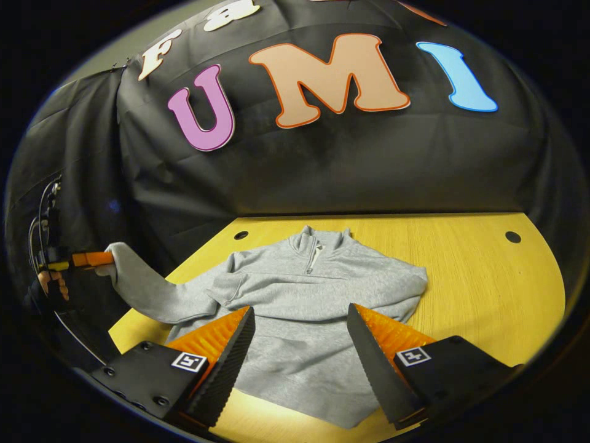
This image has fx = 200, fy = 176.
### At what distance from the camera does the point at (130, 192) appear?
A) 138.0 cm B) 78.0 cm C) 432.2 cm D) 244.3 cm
B

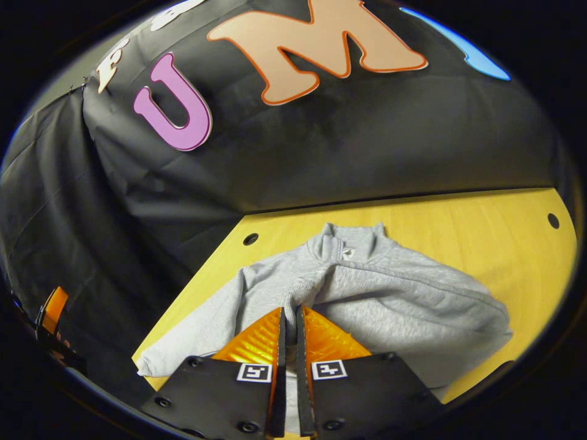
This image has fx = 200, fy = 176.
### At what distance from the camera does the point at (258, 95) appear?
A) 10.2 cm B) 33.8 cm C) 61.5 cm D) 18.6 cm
B

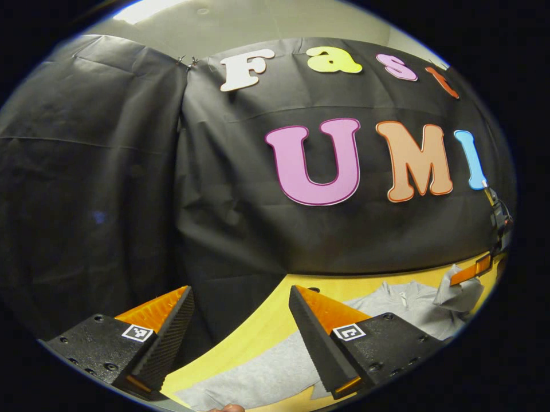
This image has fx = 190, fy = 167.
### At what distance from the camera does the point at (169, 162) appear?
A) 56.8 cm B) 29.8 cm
A

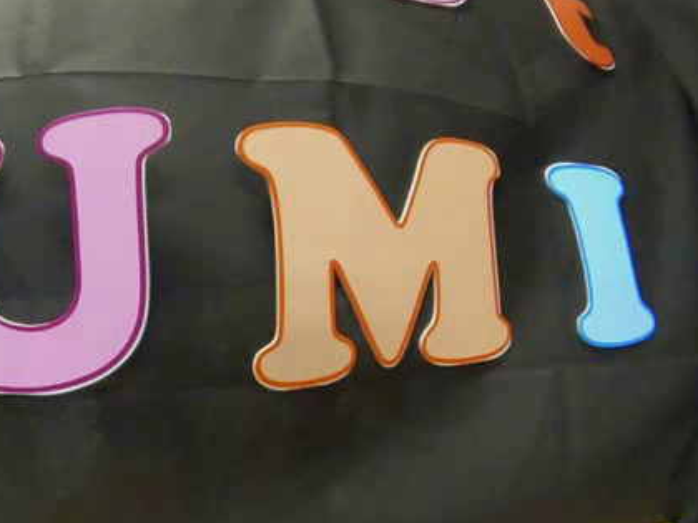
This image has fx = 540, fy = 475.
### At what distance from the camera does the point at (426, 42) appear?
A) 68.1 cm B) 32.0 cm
A

